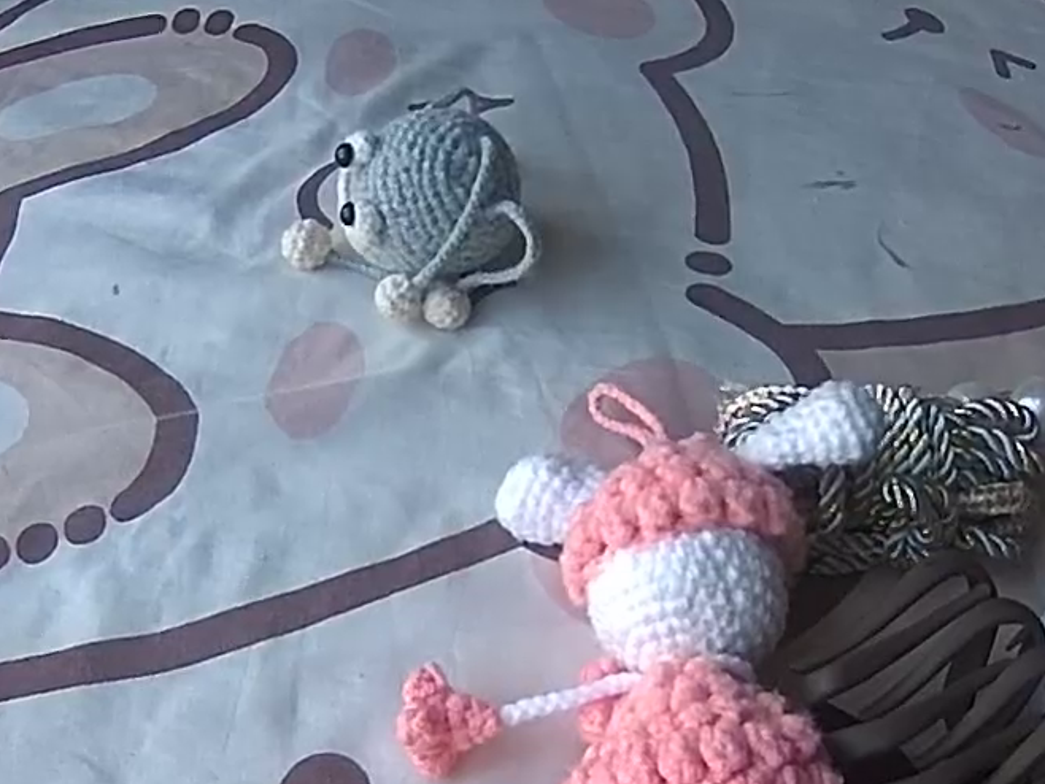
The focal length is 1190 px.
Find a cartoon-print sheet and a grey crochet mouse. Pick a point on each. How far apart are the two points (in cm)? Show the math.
Cartoon-print sheet: at (21, 507), depth ≈ 31.9 cm
Grey crochet mouse: at (428, 192), depth ≈ 32.1 cm
Offset in the image plane ≈ 14.4 cm
Depth offset = 32.1 - 31.9 = 0.2 cm
Distance = sqrt(offset in the image plane^2 + depth offset^2) = sqrt(14.4^2 + 0.2^2) = 14.4 cm
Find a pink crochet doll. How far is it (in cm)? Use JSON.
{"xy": [701, 780], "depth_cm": 21.2}
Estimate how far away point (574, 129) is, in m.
0.40
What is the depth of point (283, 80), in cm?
43.0
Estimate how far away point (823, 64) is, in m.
0.43
